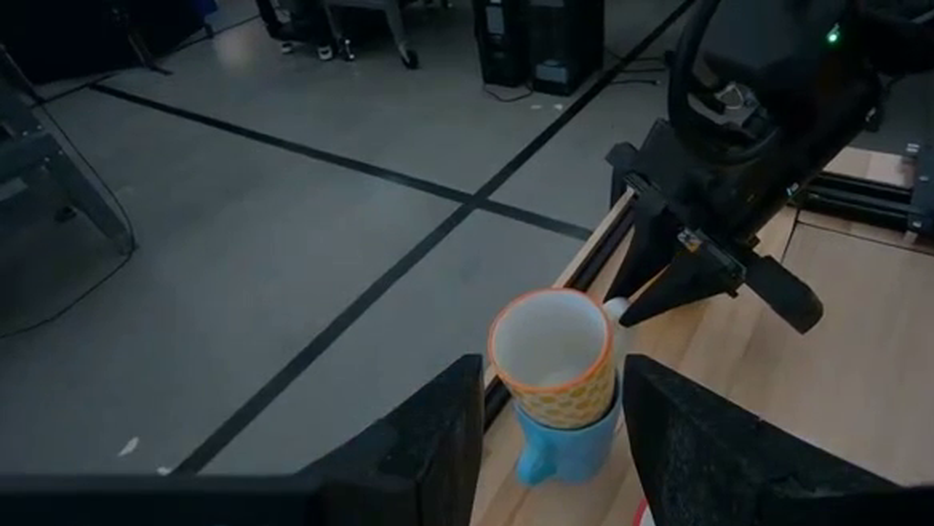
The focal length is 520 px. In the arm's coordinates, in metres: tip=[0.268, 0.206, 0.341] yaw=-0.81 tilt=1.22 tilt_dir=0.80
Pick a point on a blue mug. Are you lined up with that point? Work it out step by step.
Blue mug: at (563, 448)
Going straight down, the gripper lands: below the image
Offset right in the image ~ -0.006 m
Offset up in the image ~ 0.152 m
Image right, in the arm's axes = (cos(yaw), sin(yaw)) = (cos(-0.81), sin(-0.81)) = (0.689, -0.724)
Image up, in the arm's axes = (-sin(yaw), cos(yaw)) = (0.724, 0.689)
Move = offset right * image right + offset up * image up = -0.006 * (0.689, -0.724) + 0.152 * (0.724, 0.689) = (0.106, 0.109) m
Target = tip + move = (0.268, 0.206) + (0.106, 0.109) = (0.374, 0.315) m
Distance to move = sqrt(0.106**2 + 0.109**2) = 0.152 m
Lined up (within 0.02 m)? 0.152 >= 0.02, so no
